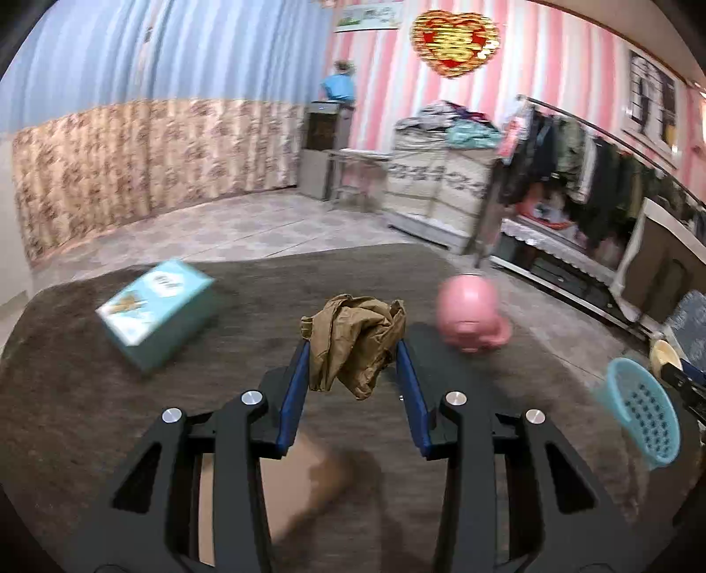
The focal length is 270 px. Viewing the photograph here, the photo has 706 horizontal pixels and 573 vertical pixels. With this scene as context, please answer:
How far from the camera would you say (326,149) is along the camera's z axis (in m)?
2.465

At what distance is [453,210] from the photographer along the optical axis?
1845 millimetres

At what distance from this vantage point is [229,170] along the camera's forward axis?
218.2cm

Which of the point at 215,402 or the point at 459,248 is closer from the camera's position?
the point at 215,402

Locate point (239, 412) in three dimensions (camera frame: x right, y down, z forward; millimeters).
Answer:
(-32, 37, 66)

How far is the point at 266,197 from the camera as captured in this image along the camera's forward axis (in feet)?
8.158

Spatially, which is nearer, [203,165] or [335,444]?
[335,444]

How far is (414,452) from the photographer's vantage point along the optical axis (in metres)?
0.179

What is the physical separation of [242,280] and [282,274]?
53 mm

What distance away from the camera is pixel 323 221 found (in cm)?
210.4

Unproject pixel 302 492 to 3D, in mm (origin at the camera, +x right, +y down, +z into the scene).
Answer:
(-33, 141, 139)

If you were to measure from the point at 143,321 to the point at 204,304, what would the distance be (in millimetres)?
72

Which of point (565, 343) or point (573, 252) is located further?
point (573, 252)

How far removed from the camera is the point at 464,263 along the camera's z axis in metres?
1.842

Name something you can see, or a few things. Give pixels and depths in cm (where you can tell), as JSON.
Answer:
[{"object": "basket", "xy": [644, 414]}, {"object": "piggy bank", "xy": [470, 315], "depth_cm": 26.6}, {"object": "crumpled brown paper", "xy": [355, 341], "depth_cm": 11.1}, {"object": "tissue box", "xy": [155, 315], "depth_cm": 19.1}, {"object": "carpet", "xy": [110, 418]}]

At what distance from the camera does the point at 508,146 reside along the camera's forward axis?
4.688ft

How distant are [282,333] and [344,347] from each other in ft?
0.574

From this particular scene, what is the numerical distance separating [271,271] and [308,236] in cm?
151.7
